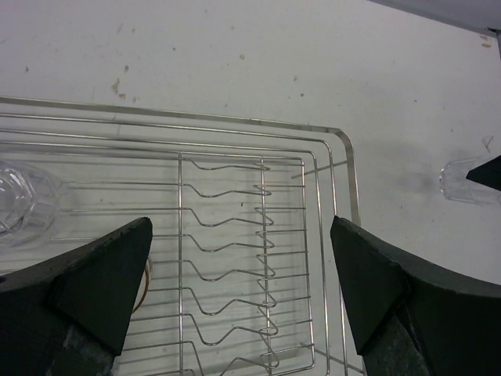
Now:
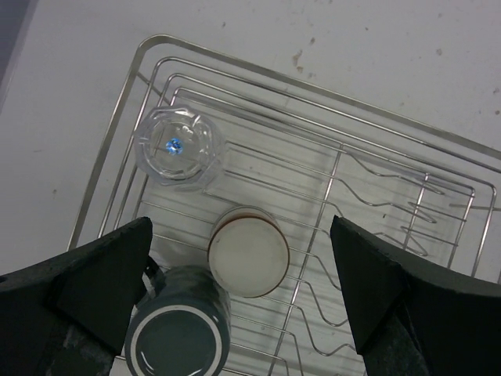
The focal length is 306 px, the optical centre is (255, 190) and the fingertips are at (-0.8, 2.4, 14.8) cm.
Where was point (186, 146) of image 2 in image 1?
[0, 197]
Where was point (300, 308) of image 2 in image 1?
[189, 315]
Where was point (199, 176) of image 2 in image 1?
[22, 222]
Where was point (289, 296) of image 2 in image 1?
[178, 308]
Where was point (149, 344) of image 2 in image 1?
out of view
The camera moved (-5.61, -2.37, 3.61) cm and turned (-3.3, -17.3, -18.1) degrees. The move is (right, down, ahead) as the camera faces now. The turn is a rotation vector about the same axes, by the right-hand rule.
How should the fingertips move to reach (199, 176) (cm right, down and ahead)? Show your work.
Match in image 1: (22, 222)
Lens distortion: small
With the camera's turn undone = (22, 222) rotated by (3.3, 17.3, 18.1) degrees = (146, 151)
Disparity in x = 146 - 199 = -53 px
Pixels from centre = 146 - 255 = -109 px
Depth = (focal length · move right - pixels from centre · move ahead) / disparity = (306 · (-5.61) - (-109) · 3.61) / (-53) = (-1716.66 - (-393.49)) / (-53) = -1323.17 / (-53) = 25.0 cm
Right of the camera = (x - centre x) · depth / focal length = (199 - 255) · 25.0 / 306 = -4.6 cm
Down from the camera = (y - centre y) · depth / focal length = (176 - 190) · 25.0 / 306 = -1.1 cm
From the fingertips = (right, down, depth) - fingertips = (-4.6, -1.1, 25.0) - (-0.8, 2.4, 14.8) = (-3.8, -3.5, 10.2) cm
Would the fingertips close on that exact spot? no
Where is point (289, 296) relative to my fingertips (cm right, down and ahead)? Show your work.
Match in image 1: (178, 308)
Lens distortion: small
With the camera's turn undone = (178, 308) rotated by (3.3, 17.3, 18.1) degrees = (243, 270)
Disparity in x = 243 - 289 = -46 px
Pixels from centre = 243 - 255 = -12 px
Depth = (focal length · move right - pixels from centre · move ahead) / disparity = (306 · (-5.61) - (-12) · 3.61) / (-46) = (-1716.66 - (-43.32)) / (-46) = -1673.34 / (-46) = 36.4 cm
Right of the camera = (x - centre x) · depth / focal length = (289 - 255) · 36.4 / 306 = 4.0 cm
Down from the camera = (y - centre y) · depth / focal length = (296 - 190) · 36.4 / 306 = 12.6 cm
From the fingertips = (right, down, depth) - fingertips = (4.0, 12.6, 36.4) - (-0.8, 2.4, 14.8) = (4.8, 10.2, 21.6) cm
Would the fingertips close on that exact spot? no
